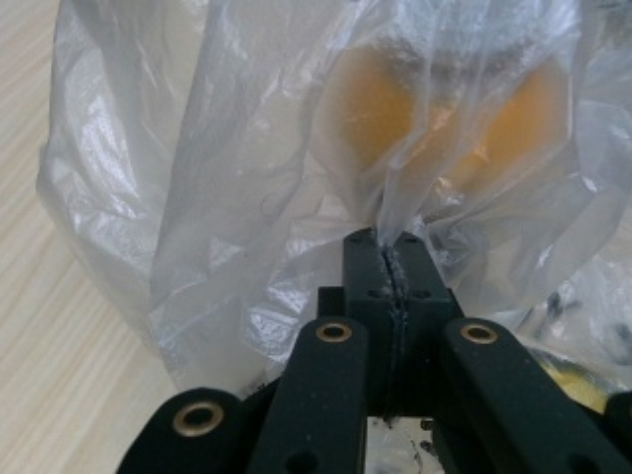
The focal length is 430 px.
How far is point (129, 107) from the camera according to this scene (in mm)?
182

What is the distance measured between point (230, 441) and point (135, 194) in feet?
0.494

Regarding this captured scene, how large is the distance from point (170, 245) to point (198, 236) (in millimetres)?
12

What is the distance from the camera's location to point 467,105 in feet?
0.407

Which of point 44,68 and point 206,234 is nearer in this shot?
point 206,234

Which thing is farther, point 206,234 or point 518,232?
point 206,234

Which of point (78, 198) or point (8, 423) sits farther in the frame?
point (8, 423)

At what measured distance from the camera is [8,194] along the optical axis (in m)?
0.275

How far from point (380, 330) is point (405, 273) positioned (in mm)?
15

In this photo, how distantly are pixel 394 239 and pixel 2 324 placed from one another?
0.734 feet

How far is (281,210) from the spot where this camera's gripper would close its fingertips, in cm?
6.4

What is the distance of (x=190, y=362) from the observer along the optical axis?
18.1 cm

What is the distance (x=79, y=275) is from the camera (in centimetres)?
24.2

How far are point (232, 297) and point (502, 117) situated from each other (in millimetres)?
118

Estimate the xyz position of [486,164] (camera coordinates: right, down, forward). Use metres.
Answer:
(0.054, -0.023, 0.133)

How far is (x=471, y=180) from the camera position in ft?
0.436

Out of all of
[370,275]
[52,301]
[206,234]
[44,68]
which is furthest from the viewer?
[44,68]

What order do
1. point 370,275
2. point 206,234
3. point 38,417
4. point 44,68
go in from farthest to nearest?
point 44,68, point 38,417, point 206,234, point 370,275

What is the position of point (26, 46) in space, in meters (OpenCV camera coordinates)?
(-0.226, -0.149, 0.348)

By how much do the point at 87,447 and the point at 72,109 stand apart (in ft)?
0.486

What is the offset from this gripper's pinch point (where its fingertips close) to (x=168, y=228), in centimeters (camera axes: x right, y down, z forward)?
(-7.5, -1.1, 6.2)

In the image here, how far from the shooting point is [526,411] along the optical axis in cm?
5.3

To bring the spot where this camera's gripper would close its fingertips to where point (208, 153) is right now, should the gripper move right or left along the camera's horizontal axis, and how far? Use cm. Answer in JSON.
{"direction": "left", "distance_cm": 5.8}

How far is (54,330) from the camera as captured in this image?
227 mm

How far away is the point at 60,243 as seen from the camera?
253mm

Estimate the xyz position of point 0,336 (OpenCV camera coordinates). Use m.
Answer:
(-0.162, 0.051, 0.229)

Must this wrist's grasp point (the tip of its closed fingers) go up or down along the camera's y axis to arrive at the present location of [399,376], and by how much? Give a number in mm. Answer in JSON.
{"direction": "down", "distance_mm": 19}
